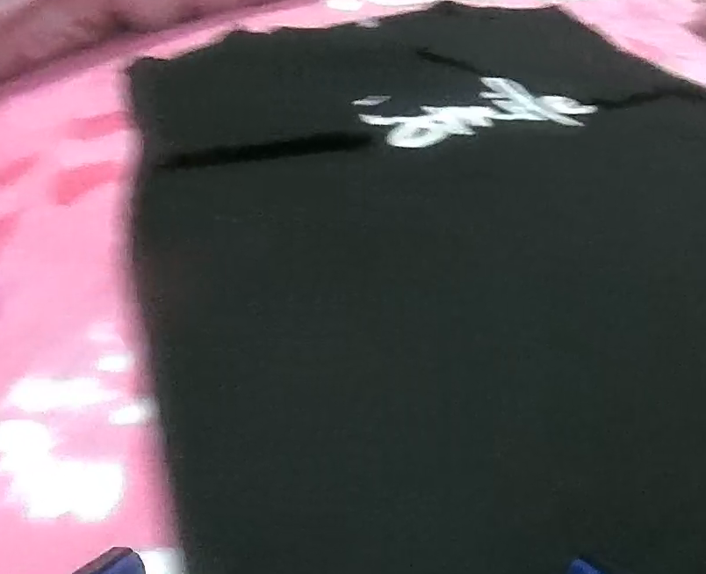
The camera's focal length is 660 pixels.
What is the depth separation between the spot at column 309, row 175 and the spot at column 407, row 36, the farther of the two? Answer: about 0.184 m
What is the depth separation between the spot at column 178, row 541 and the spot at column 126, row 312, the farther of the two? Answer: about 0.088 m
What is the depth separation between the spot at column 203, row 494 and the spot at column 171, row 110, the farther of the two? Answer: about 0.240 m
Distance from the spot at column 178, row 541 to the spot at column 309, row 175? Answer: about 0.214 m
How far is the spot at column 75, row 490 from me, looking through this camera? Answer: about 0.178 m
